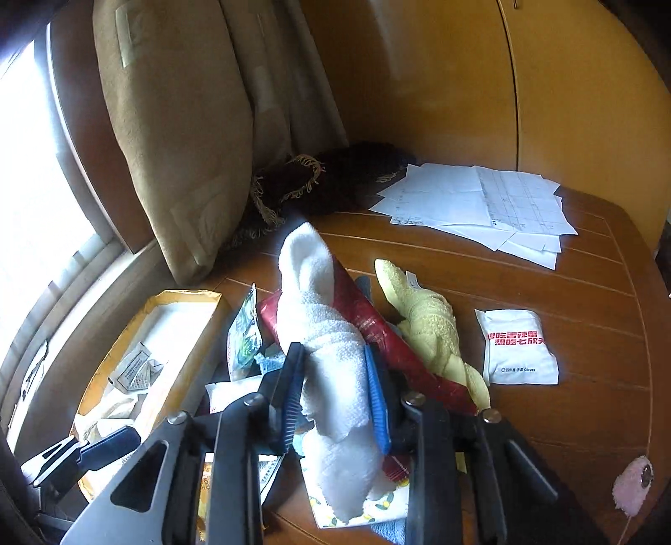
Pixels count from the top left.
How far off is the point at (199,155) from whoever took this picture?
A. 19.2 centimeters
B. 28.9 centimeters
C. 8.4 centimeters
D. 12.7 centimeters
B

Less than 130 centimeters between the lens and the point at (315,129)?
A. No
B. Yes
B

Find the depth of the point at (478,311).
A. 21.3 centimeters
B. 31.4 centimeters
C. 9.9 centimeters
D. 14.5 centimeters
A

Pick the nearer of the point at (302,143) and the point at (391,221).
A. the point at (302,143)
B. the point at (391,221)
B

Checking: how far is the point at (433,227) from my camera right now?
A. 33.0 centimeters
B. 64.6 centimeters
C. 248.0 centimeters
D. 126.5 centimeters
A

